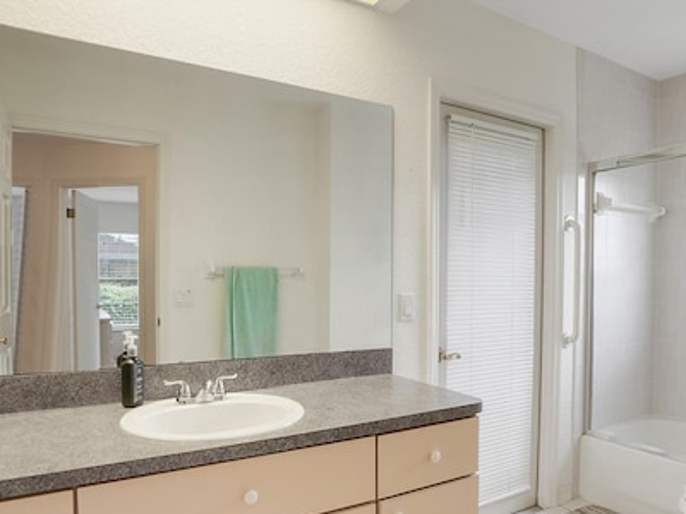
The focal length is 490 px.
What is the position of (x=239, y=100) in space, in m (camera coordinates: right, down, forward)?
(-0.34, -0.52, 1.75)

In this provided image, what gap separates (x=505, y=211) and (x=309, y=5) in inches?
50.7

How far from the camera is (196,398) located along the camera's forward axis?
58.7 inches

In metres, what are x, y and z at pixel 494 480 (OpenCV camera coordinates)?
(0.78, 1.14, 2.37)

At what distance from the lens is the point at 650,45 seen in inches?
103

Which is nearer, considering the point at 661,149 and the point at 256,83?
the point at 256,83

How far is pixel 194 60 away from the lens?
5.53 feet

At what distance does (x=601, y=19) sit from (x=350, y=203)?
159 centimetres

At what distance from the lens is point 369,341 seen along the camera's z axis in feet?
6.31

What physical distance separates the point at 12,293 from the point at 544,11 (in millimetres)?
2397

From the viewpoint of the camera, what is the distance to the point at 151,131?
164 centimetres

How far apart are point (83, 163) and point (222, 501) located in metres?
1.07

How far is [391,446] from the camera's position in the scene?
52.3 inches

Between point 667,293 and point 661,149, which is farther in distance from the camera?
point 667,293

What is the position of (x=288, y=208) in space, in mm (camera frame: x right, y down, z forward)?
(-188, -170, 1827)

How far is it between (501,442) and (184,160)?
1.97 m

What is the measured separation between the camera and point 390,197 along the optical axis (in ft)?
6.51

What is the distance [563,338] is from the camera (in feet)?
8.21

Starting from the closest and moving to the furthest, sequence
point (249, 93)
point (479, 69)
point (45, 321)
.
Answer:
point (45, 321), point (249, 93), point (479, 69)

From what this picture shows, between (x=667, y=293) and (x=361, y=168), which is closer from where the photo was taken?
(x=361, y=168)

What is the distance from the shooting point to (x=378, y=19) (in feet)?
6.60

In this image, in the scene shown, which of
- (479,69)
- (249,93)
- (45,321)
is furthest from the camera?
(479,69)

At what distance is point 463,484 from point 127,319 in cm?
116
